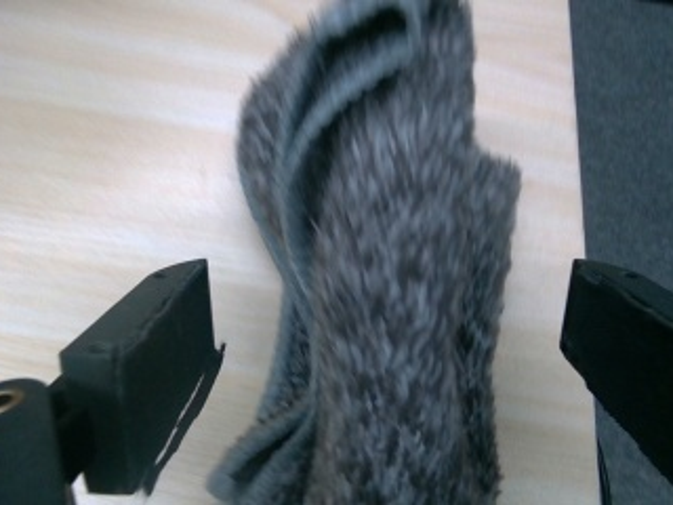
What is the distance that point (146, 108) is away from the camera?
0.168 meters

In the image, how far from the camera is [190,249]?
0.483ft

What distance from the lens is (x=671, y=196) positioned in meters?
0.878

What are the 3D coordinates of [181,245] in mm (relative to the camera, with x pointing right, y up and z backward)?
(-49, 2, -148)

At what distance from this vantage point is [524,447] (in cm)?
12.8

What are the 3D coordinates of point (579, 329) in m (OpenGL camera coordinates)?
(0.047, -0.015, -0.088)

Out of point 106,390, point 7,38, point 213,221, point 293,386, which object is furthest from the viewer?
point 7,38

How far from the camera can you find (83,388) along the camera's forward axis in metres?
0.063

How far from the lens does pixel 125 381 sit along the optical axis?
2.49 inches

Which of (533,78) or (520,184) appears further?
(533,78)

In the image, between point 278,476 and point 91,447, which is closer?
point 91,447

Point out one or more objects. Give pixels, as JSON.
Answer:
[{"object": "grey furry cloth", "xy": [392, 274]}]

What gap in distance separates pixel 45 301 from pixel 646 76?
4.033 ft

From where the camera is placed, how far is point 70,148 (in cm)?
16.0

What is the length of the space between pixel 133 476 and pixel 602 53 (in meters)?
1.242

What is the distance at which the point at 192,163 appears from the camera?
0.160 metres

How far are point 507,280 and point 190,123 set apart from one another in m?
0.123
